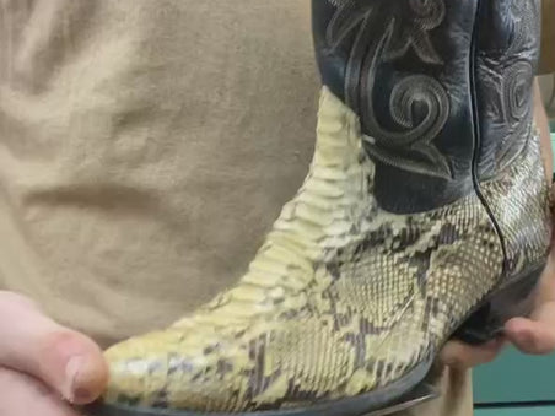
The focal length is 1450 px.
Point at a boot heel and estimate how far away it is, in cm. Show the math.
Pixel: (501, 308)
Edge pixels: (464, 341), (544, 266)
Span in pixels = √((544 − 464)² + (341 − 266)²) = 110 px
Real span ≈ 7.7 cm
Depth = focal length × real span / span in pixels = 1450 × 7.7 / 110 = 101.5 cm
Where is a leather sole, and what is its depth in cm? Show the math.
Pixel: (340, 408)
Edge pixels: (90, 415), (528, 312)
Span in pixels = √((528 − 90)² + (415 − 312)²) = 450 px
Real span ≈ 27.9 cm
Depth = focal length × real span / span in pixels = 1450 × 27.9 / 450 = 89.9 cm
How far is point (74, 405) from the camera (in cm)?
81.7
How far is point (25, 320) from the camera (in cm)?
83.1
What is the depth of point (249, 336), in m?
0.872
